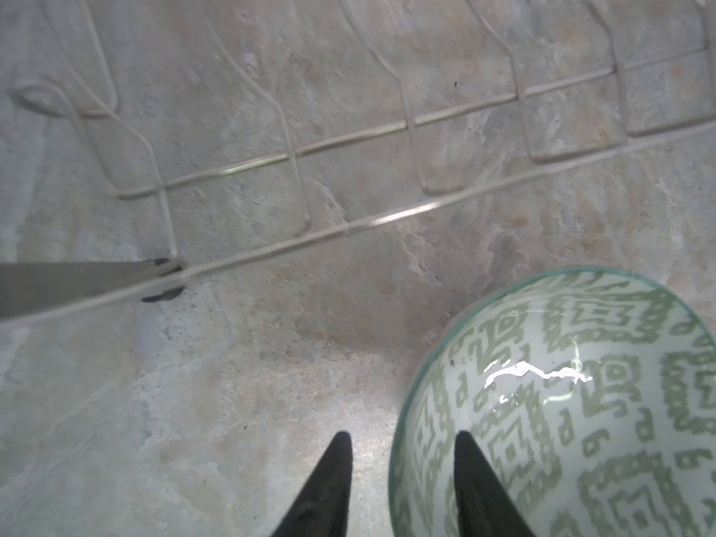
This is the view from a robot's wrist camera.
The green-white bowl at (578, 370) lies roughly 4 inches from the fingertips.
Before approaching the dish rack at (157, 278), the arm must first move 4 inches to the left and 1 inch up.
The distance from the camera to the dish rack is 5 inches.
